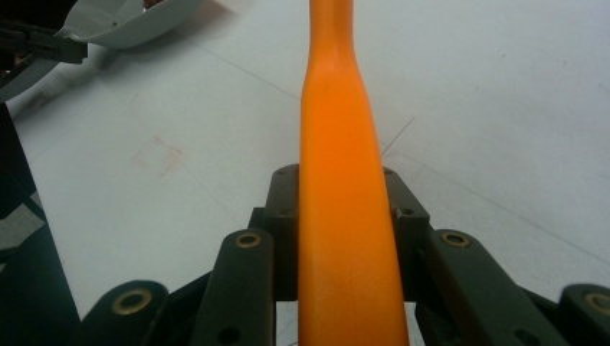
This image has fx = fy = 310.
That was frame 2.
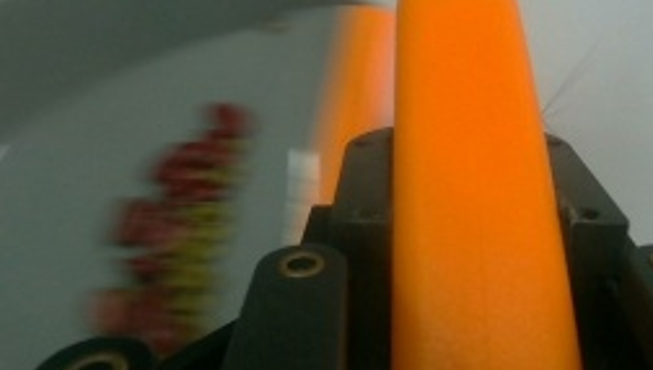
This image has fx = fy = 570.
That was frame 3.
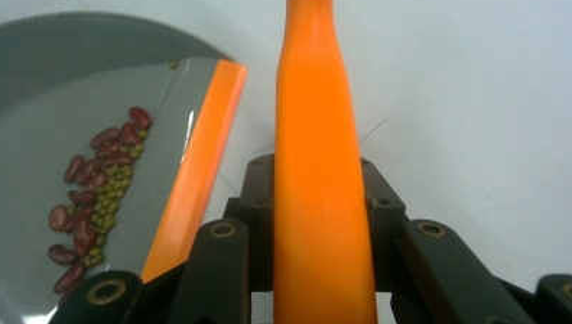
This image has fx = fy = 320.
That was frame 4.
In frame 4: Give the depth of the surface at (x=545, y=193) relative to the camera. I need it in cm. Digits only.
14.5

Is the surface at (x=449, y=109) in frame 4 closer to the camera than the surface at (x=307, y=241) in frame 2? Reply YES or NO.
NO

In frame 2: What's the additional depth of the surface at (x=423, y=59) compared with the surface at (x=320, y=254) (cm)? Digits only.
13.8

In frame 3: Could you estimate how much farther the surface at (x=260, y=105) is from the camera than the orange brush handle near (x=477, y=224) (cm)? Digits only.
11.0

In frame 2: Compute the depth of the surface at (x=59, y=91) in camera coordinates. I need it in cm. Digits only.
35.7

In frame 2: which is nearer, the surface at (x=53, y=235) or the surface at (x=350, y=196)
surface at (x=350, y=196)

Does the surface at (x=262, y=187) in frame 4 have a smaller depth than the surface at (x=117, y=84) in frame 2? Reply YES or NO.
YES

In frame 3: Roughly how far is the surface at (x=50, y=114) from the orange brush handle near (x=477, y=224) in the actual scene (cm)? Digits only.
17.9

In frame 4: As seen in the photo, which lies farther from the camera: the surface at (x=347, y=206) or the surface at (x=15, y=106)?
surface at (x=15, y=106)

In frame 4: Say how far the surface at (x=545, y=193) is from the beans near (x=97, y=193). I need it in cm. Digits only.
21.6

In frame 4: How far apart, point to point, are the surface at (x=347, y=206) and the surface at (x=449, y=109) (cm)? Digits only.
12.0

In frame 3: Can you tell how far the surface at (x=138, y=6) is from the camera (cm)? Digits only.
19.0

